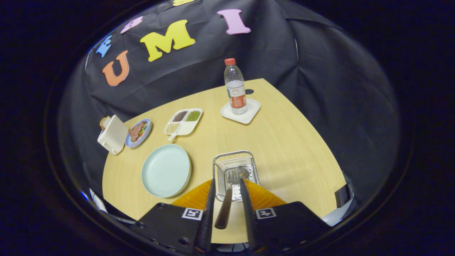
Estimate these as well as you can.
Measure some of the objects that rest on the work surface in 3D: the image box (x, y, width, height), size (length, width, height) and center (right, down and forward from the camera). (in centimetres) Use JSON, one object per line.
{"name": "light green plate", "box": [141, 144, 50, 54], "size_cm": [20.9, 19.0, 2.2], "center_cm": [-19.9, 15.3, 29.4]}

